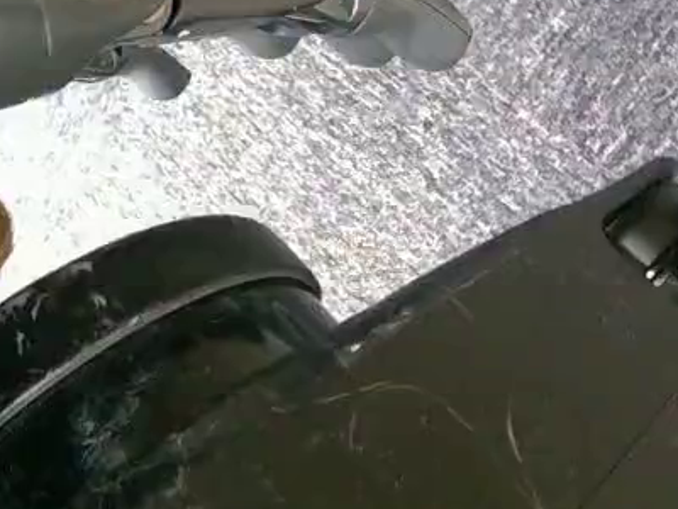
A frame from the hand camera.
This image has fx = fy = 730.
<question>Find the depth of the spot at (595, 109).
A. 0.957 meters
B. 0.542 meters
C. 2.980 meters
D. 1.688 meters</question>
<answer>B</answer>
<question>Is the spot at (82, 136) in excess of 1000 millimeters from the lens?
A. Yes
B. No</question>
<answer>B</answer>
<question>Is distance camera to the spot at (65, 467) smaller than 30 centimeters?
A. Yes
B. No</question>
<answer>A</answer>
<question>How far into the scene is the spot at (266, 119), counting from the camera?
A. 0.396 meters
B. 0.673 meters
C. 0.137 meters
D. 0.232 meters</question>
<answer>B</answer>
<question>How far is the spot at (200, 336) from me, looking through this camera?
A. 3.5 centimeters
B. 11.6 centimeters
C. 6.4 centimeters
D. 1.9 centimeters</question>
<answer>B</answer>
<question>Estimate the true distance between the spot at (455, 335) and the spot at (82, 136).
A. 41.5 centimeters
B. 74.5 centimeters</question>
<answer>B</answer>
